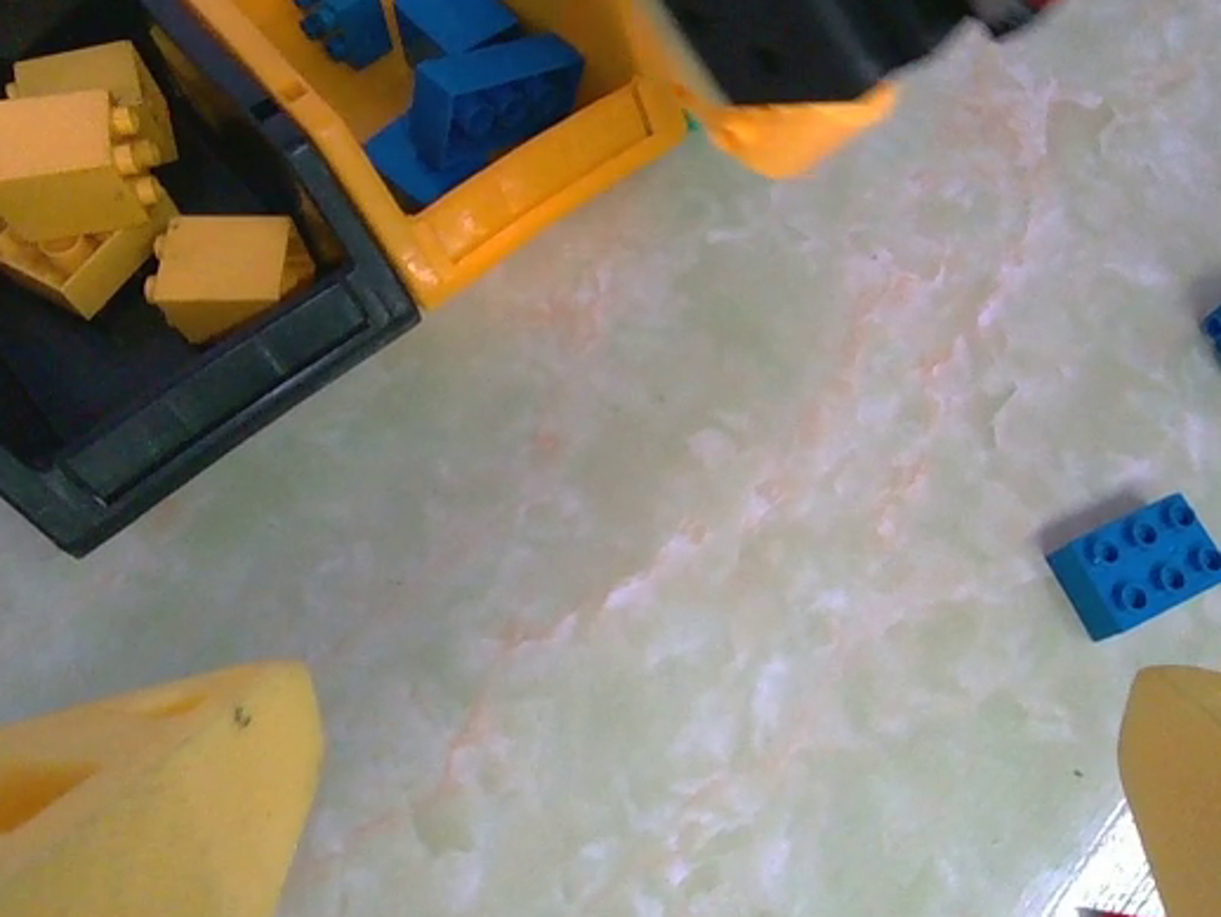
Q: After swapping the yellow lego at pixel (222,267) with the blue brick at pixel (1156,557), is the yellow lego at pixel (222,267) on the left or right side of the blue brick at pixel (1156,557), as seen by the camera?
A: Right.
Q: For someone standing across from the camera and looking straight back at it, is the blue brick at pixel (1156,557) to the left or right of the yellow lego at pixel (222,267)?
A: Left.
